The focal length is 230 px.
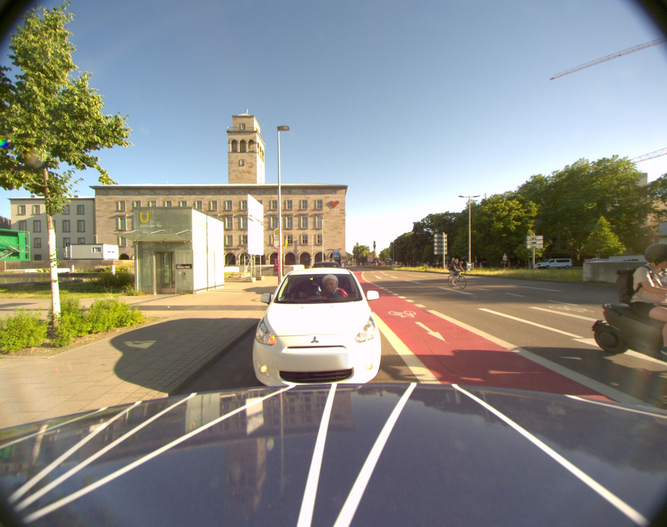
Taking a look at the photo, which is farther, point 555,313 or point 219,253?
point 219,253

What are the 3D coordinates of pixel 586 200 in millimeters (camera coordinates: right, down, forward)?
(57116, -14889, 53271)

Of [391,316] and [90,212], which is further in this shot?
[90,212]

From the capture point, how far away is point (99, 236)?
55.0m

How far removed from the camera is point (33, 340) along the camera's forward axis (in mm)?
4096

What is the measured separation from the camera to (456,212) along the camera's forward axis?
7176 cm

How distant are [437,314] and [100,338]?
8.45 metres

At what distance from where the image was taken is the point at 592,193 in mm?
51813

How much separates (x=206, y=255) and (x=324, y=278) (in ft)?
35.7

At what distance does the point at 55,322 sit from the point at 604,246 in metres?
41.9

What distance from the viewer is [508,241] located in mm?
50503

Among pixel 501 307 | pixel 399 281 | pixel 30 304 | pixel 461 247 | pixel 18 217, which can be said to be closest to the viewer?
pixel 501 307

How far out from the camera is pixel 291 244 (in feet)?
183

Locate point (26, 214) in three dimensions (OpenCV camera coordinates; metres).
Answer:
(-76.43, -12.77, 57.97)

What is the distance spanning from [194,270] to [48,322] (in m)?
6.75

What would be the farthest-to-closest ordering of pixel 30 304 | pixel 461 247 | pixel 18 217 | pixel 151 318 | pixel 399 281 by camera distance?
pixel 18 217 → pixel 461 247 → pixel 399 281 → pixel 30 304 → pixel 151 318

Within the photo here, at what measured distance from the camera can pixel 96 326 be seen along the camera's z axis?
4899 mm

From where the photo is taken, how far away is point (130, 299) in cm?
1049

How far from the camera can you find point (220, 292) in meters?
13.1

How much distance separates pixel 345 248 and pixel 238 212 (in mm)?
26892

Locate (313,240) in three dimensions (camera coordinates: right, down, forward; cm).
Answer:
(-515, -599, 5583)

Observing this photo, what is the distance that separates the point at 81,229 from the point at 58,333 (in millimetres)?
79794

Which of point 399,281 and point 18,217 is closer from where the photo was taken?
point 399,281
